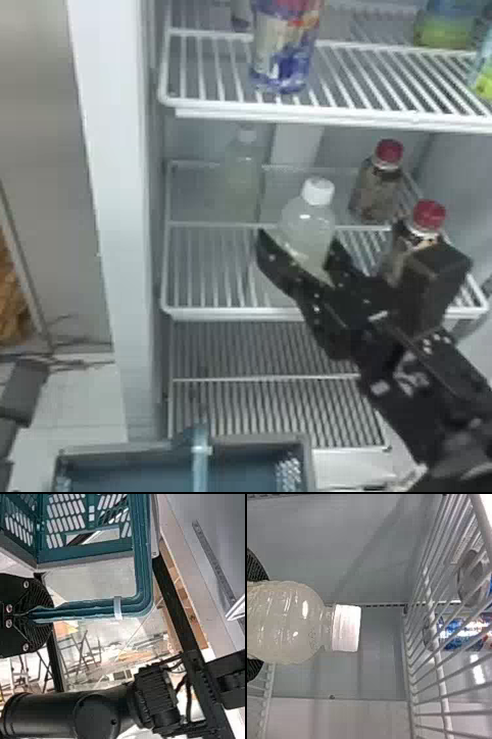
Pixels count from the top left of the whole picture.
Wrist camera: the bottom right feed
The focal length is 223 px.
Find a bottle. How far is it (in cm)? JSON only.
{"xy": [292, 621], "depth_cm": 12.8}
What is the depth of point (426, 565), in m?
0.306
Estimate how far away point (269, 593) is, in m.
0.134
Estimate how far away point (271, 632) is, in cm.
12.5
